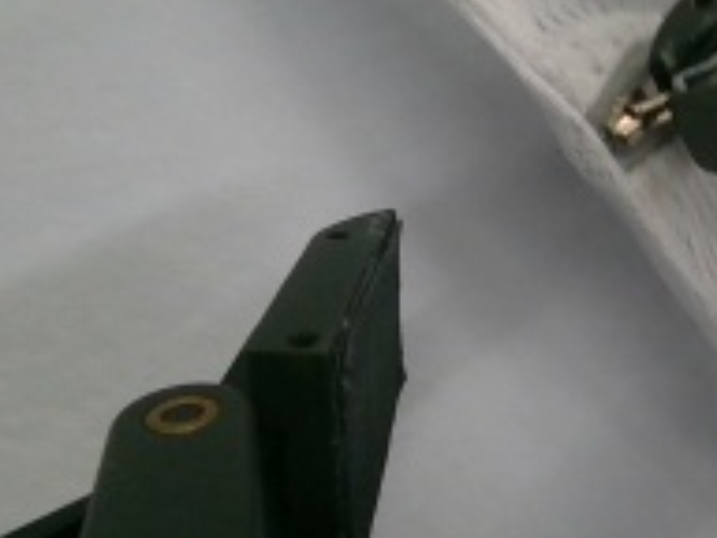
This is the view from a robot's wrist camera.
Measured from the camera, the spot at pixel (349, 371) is 7.7 cm away.
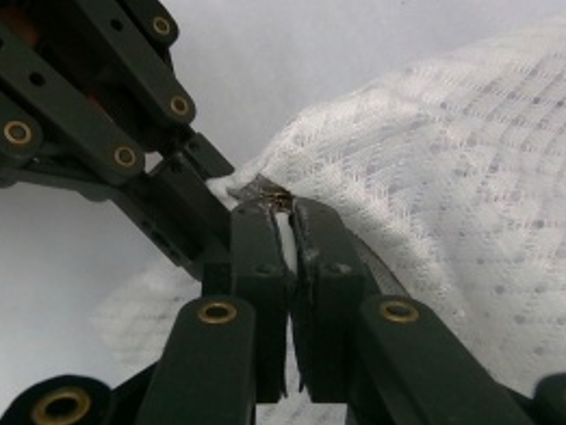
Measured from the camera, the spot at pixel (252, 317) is 6.6 cm away.
